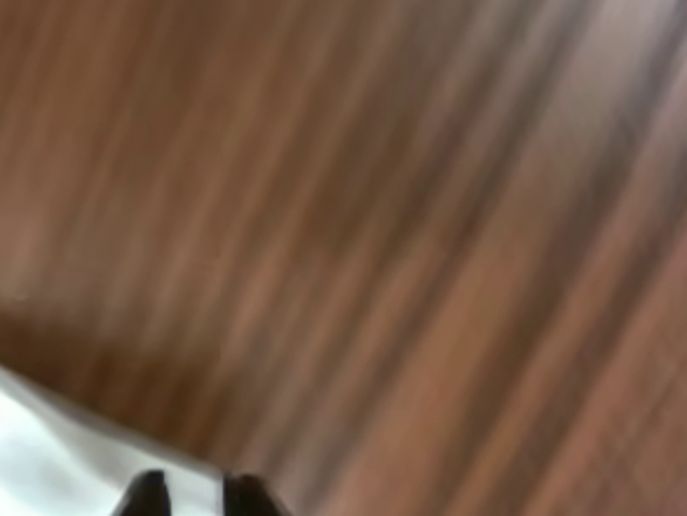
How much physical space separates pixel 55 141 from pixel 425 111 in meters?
0.062

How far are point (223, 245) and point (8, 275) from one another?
0.038m

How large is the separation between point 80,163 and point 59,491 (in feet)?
0.193

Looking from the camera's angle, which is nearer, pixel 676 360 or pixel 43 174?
pixel 43 174

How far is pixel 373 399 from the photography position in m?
0.143

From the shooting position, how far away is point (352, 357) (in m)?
0.140

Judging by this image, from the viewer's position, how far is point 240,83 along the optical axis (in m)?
0.124

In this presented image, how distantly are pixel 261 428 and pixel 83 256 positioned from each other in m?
0.045

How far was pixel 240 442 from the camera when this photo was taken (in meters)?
0.140

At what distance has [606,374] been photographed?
0.150 metres

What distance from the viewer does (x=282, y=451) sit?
143 mm

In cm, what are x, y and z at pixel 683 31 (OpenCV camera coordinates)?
(5.5, -3.8, 13.6)

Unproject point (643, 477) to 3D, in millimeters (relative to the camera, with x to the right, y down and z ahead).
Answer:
(56, 42, 158)

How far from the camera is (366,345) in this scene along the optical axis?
0.459 ft

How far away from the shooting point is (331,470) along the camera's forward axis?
14.5cm

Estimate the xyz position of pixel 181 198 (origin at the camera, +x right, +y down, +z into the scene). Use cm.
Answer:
(-2.8, -1.0, 12.6)

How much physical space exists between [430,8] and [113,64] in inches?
2.07

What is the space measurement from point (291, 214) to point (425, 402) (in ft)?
0.143

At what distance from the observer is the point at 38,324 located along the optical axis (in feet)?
0.419

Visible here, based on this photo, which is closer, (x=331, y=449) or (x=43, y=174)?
(x=43, y=174)
